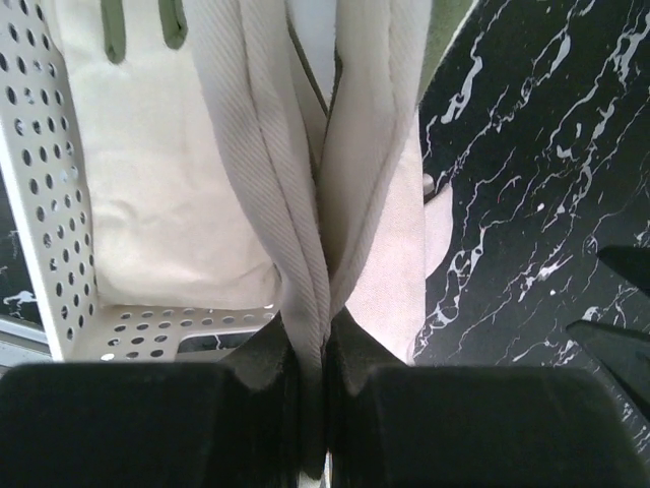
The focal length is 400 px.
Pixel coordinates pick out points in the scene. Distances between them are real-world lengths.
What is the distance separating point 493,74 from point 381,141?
10.45 inches

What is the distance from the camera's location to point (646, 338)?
217mm

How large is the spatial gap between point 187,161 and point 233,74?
7.73 inches

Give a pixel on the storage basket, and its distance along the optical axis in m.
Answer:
[45, 203], 0.216 m

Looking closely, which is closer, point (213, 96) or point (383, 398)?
point (383, 398)

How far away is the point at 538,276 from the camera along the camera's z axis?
0.370 m

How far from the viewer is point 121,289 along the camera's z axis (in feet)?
0.918

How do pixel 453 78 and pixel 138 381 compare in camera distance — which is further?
pixel 453 78

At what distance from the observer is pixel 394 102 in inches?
3.35

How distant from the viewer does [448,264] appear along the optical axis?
1.146 feet

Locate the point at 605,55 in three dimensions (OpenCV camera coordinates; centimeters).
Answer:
(22.8, -15.1, 31.0)

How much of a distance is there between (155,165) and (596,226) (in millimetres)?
378

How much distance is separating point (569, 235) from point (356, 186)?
1.128ft

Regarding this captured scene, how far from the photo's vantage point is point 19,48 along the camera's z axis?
20.0 cm

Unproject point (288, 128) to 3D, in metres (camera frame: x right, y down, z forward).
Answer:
(-0.006, -0.026, 0.086)

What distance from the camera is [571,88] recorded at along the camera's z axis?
1.033 feet

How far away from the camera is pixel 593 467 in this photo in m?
0.029

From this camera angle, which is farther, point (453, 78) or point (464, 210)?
point (464, 210)
